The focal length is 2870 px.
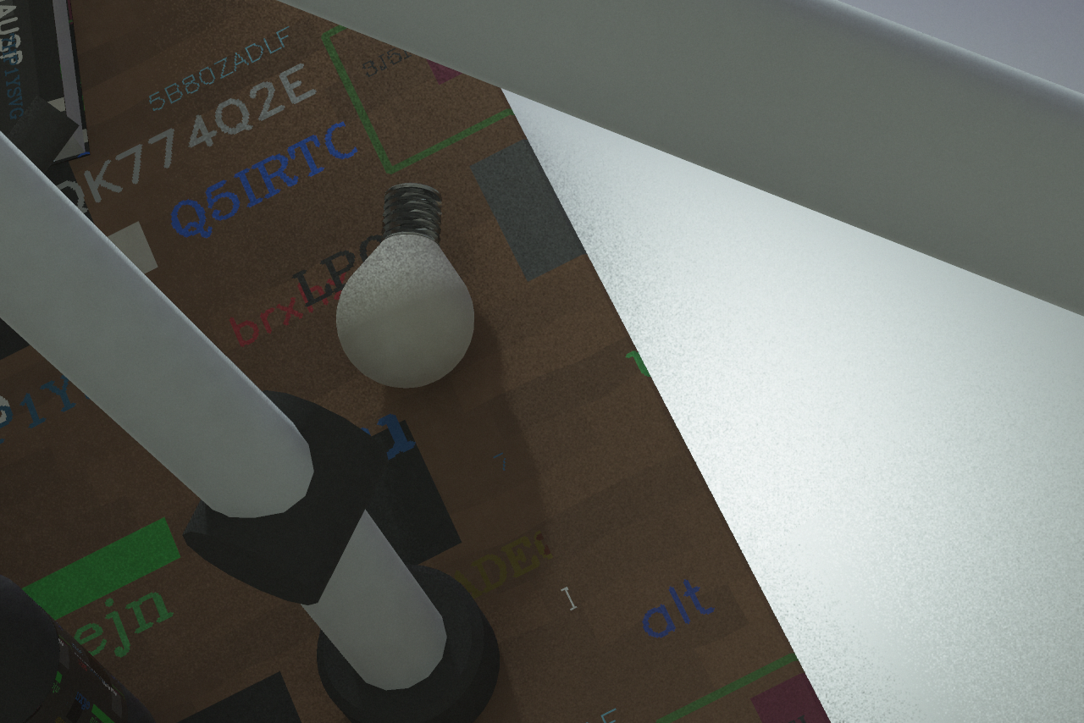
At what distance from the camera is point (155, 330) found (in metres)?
0.916

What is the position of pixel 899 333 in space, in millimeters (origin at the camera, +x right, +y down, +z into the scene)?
(278, -22, 2232)

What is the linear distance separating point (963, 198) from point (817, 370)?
1.680m

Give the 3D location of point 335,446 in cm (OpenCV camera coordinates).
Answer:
(-7.2, 3.0, 100.6)

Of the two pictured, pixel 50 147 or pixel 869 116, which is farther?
pixel 50 147

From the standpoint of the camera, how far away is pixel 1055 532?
83.99 inches

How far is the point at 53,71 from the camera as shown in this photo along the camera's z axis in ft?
4.340

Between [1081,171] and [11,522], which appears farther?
[11,522]

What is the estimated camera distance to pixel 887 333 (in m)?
2.234

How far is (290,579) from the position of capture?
1.001 m

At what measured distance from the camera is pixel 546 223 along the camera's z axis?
1.265 metres

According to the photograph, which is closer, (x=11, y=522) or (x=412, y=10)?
(x=412, y=10)

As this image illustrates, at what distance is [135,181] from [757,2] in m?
0.789

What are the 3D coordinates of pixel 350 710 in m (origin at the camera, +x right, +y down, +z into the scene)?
(-0.077, 0.140, 1.149)

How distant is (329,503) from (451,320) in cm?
21.5

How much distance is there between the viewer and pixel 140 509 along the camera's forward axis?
1.248 m

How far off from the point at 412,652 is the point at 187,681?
13.1 cm

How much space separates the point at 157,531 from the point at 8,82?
23.4 cm

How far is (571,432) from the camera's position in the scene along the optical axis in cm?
121.8

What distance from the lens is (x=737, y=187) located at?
232.0 centimetres

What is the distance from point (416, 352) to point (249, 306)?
113mm
